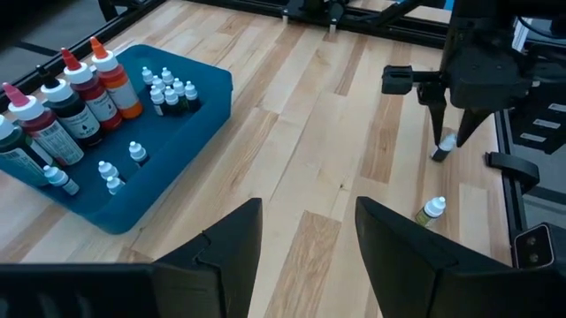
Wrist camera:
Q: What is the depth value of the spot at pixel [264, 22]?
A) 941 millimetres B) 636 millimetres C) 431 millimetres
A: B
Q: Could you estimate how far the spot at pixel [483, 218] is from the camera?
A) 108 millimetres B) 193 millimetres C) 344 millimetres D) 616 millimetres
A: C
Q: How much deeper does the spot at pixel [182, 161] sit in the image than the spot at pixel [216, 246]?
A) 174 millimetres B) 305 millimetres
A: B
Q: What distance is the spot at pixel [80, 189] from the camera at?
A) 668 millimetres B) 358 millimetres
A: B
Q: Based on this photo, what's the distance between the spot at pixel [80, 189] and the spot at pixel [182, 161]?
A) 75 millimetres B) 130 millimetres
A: B
